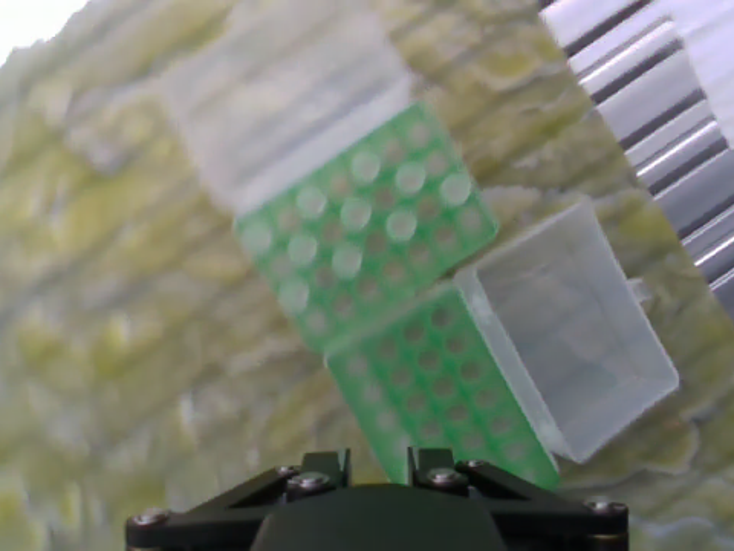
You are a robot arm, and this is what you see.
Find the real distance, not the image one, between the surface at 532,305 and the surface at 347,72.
21.7 cm
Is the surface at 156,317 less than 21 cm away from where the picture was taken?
no
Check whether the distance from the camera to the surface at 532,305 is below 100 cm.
yes
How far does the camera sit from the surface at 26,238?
51.2 cm
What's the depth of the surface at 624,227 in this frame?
50.3 cm
